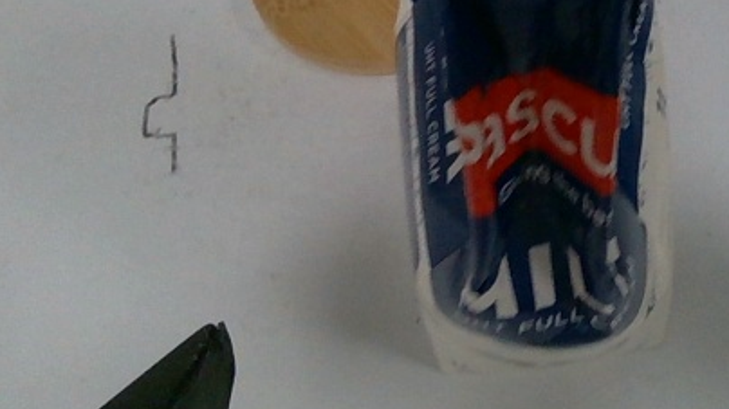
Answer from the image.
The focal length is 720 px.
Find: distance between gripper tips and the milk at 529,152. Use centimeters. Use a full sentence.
The milk at 529,152 lies roughly 2.6 centimeters from the fingertips.
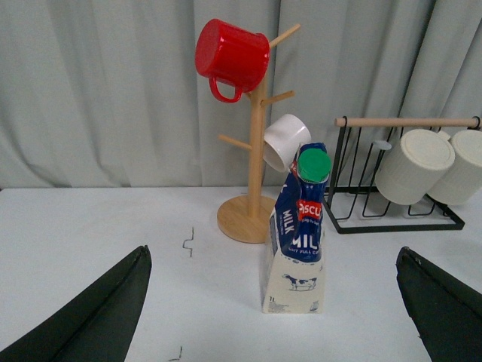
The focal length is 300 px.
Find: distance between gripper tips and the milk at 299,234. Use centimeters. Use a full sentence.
The milk at 299,234 lies roughly 19.5 centimeters from the fingertips.
